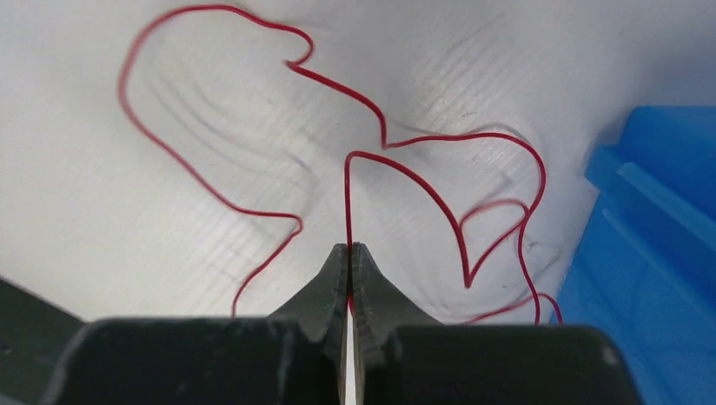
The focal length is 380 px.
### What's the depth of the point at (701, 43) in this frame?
142 mm

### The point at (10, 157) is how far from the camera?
181 mm

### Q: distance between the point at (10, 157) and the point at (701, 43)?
306 mm

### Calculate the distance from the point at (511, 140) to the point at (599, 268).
70 mm

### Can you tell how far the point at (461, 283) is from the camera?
209 mm

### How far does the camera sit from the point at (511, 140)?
165 mm

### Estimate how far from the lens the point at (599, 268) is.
167 mm

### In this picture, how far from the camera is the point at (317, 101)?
159 mm

